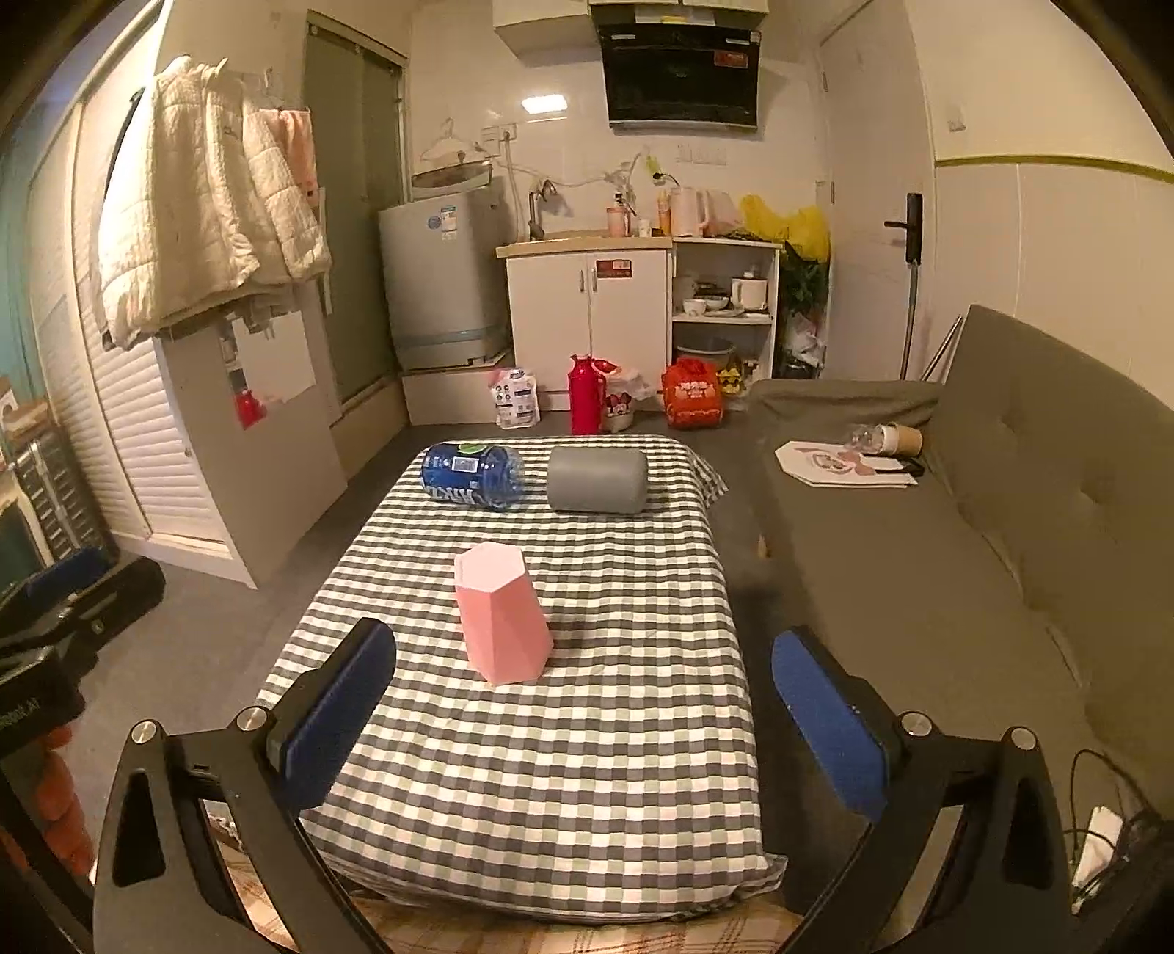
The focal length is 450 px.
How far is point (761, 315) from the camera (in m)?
1.854
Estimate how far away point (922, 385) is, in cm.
95.6
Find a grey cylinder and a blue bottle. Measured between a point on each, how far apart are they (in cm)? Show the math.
Grey cylinder: at (585, 478), depth ≈ 47.0 cm
Blue bottle: at (478, 475), depth ≈ 48.7 cm
Gap in the image plane ≈ 11.7 cm
Depth gap = 48.7 - 47.0 = 1.7 cm
Distance = √(gap in the image plane² + depth gap²) = √(11.7² + 1.7²) = 11.8 cm
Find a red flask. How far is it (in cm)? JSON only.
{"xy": [585, 382], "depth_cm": 165.9}
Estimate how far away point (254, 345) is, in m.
1.064
